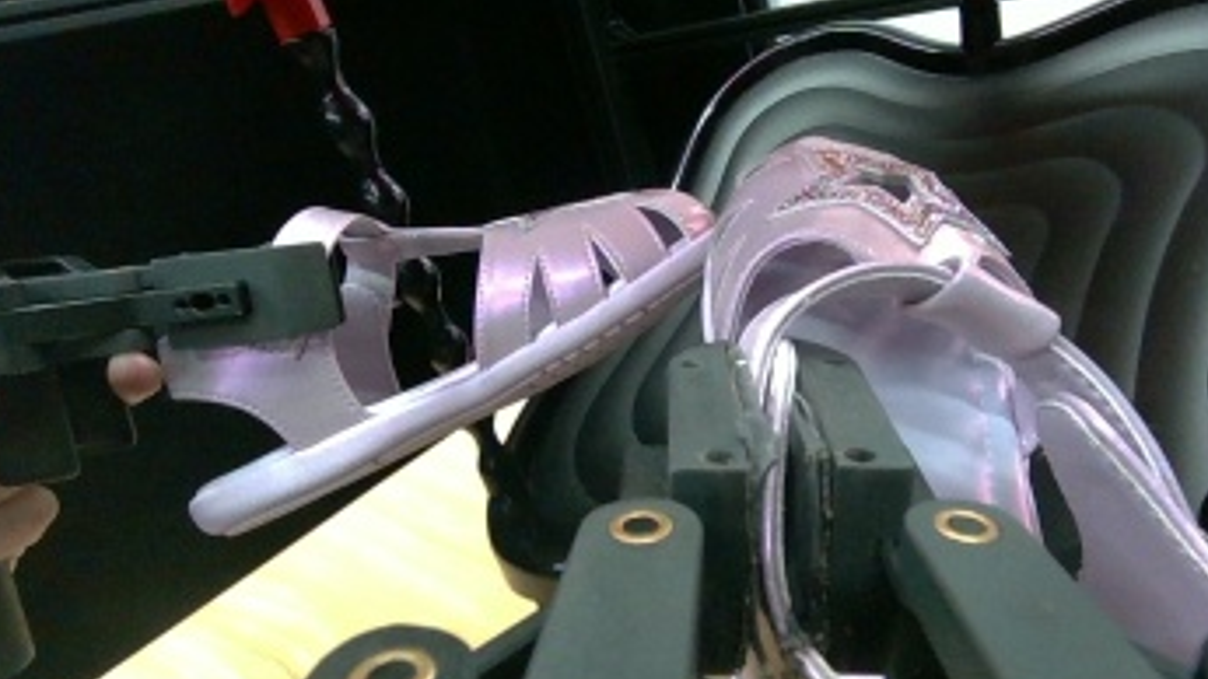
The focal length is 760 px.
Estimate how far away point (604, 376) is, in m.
0.334
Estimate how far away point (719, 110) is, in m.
0.402
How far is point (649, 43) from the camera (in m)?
1.338
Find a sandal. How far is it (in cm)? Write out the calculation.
Position in the image: (593, 264)
Endpoints: (218, 401), (652, 189)
Span in the image = √((652 − 218)² + (401 − 189)²) = 483 px
Actual span ≈ 13.8 cm
Depth = focal length × actual span / span in the image = 760 × 13.8 / 483 = 21.7 cm
